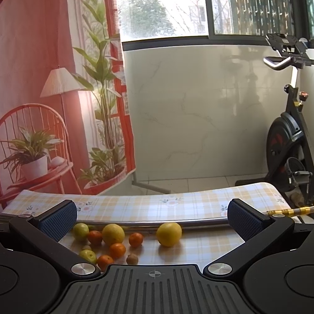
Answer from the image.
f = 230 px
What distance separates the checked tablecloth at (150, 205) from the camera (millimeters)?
692

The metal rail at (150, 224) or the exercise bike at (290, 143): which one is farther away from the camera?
exercise bike

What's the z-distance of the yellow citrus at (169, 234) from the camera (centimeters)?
50.5

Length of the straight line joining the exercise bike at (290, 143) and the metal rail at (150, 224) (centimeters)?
95.2

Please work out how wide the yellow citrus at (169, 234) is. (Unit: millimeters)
62

